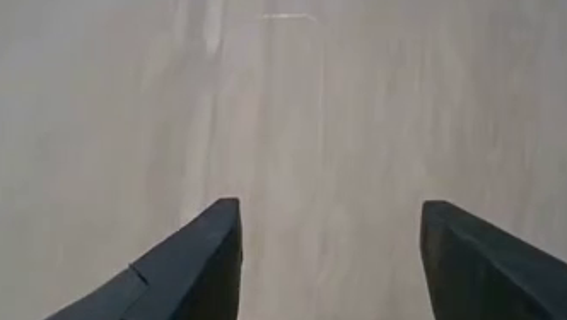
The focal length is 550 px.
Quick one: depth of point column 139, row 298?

6.8 cm

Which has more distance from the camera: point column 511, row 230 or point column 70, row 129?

Point column 70, row 129

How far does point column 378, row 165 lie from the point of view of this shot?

27.2 cm

